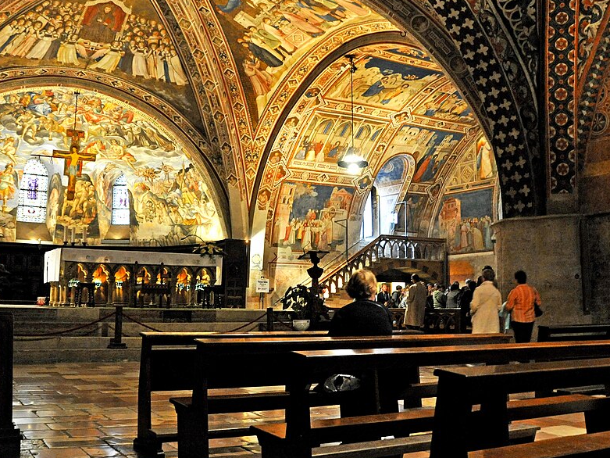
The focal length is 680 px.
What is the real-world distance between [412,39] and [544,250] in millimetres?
4539

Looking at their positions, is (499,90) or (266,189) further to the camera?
(266,189)

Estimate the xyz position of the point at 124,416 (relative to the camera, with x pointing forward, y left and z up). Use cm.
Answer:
(602, 162, -168)

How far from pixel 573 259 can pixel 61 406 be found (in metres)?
8.03

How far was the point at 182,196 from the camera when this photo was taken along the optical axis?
22.4m

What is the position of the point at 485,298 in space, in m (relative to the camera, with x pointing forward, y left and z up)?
(9.40, -2.43, -0.93)

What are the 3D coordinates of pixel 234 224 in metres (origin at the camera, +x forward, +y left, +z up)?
(20.39, 2.13, 0.13)

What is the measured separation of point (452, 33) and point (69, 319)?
9375 mm

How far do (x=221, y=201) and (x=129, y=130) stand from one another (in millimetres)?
4127

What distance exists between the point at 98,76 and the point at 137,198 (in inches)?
233

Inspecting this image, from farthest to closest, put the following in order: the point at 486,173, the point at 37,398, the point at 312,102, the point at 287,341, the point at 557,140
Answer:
the point at 486,173 → the point at 312,102 → the point at 557,140 → the point at 37,398 → the point at 287,341

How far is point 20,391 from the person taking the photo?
24.0 ft

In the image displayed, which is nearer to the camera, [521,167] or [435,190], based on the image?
[521,167]

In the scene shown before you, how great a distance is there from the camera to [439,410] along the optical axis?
7.71 feet

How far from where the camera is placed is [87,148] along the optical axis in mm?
22086

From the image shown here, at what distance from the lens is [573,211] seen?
11094 mm

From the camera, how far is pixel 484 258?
22.9 metres

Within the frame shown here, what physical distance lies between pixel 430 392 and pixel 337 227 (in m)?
18.5

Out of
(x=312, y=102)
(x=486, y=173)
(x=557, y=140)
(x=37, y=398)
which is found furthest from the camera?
(x=486, y=173)

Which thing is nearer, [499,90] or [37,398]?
[37,398]

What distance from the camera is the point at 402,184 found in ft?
78.5

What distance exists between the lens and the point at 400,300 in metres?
20.8

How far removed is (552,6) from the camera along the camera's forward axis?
10798 mm
